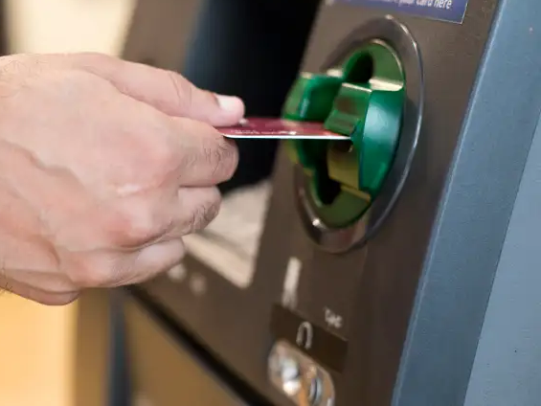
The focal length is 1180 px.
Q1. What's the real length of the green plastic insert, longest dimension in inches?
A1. ~2.6 inches

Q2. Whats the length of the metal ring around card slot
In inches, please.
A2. ~3.2 inches

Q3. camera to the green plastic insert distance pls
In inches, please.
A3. ~15.7 inches

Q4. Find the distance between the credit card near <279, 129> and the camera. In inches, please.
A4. ~16.3 inches

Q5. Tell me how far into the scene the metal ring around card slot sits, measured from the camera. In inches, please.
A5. ~15.6 inches

